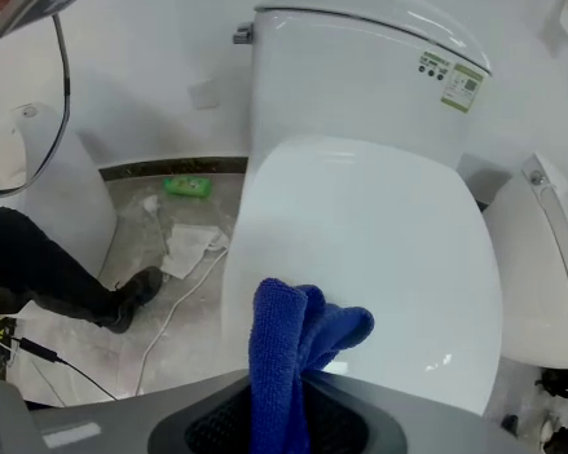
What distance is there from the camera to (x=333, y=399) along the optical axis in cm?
5.7

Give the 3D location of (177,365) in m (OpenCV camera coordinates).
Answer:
(-0.344, 0.423, 0.475)

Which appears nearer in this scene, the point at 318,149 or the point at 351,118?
the point at 318,149

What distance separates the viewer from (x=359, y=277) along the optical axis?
0.607 ft

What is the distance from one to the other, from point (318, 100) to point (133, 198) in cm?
93.2

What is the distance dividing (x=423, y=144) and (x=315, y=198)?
26.2 centimetres

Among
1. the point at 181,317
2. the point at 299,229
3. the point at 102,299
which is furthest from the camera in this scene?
the point at 181,317

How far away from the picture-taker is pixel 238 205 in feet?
2.57

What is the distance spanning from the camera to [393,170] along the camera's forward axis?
0.24 m

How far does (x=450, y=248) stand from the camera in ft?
0.66

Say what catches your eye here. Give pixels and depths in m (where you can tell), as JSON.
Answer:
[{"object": "blue cloth", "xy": [295, 325]}, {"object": "white toilet lid", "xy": [386, 234], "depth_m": 0.208}]

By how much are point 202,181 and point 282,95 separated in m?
0.62

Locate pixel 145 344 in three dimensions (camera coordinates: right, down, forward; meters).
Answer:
(-0.476, 0.374, 0.501)

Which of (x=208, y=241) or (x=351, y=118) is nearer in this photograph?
(x=351, y=118)

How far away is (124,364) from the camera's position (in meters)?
0.46

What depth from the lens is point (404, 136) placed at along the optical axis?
1.016 feet

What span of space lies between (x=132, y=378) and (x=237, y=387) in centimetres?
75.2

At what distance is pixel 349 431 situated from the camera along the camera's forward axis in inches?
1.77
